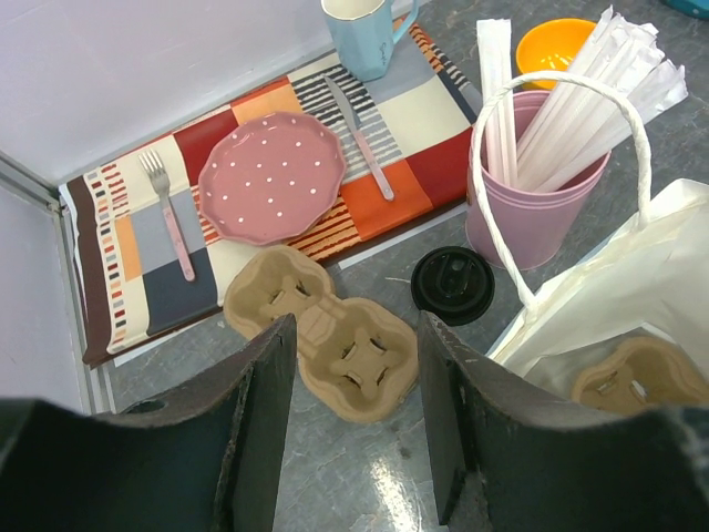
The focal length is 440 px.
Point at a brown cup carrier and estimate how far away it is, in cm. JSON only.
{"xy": [358, 360], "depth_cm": 44.9}
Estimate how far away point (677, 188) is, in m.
0.21
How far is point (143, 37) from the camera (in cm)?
55.6
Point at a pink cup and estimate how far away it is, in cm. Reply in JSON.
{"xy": [535, 221], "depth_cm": 36.6}
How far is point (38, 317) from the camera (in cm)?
55.1
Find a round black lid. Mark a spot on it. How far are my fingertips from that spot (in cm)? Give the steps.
Where the fingertips would meet: pixel (356, 322), depth ≈ 14.9 cm
Round black lid: pixel (451, 279), depth ≈ 46.2 cm
Forward = object depth - fingertip depth = 46.2 - 14.9 = 31.3 cm
Right of the fingertips ≈ 9.8 cm
Down from the fingertips ≈ -0.6 cm
Straight-line distance = √(forward² + right² + down²) = √(31.3² + 9.8² + (-0.6)²) = 32.8 cm
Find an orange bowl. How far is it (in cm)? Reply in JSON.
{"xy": [550, 44], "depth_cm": 52.6}
